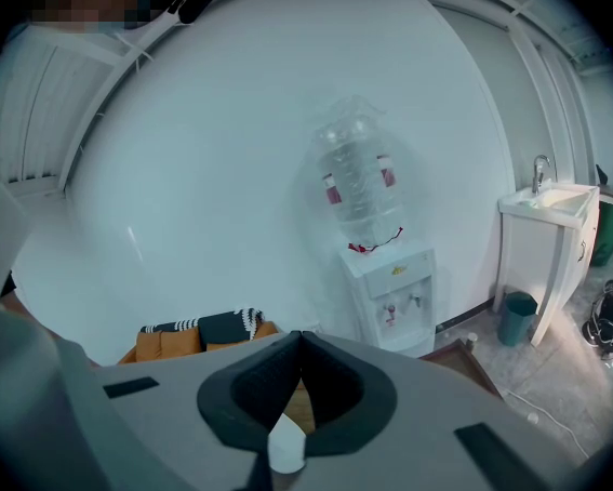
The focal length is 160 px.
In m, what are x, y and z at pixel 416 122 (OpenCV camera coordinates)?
(0.529, -0.591, 0.596)

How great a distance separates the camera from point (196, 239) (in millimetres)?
853

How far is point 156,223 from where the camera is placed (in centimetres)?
84.8

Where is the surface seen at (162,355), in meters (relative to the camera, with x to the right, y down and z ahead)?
(-1.145, 0.868, 0.870)

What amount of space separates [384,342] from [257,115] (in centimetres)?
119.2

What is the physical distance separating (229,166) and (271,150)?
230 mm

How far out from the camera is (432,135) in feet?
1.976

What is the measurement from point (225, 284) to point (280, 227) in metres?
0.509

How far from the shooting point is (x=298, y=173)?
720 millimetres

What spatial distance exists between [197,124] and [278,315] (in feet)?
3.963

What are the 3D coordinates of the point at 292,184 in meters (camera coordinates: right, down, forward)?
(-0.065, -0.286, 0.736)

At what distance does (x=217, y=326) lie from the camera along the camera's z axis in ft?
3.060

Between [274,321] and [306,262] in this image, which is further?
[274,321]

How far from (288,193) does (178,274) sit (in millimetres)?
920

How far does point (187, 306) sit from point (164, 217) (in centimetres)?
65.8

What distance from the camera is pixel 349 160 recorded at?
0.459 metres

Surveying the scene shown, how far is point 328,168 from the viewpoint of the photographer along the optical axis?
0.506 metres

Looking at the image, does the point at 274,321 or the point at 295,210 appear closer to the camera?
the point at 295,210

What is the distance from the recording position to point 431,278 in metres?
0.503

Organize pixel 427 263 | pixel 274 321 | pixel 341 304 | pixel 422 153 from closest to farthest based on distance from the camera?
pixel 427 263
pixel 422 153
pixel 341 304
pixel 274 321

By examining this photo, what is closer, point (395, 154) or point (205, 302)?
point (395, 154)

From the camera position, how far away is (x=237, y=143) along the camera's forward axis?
2.291 feet

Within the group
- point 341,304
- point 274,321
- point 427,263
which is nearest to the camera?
point 427,263
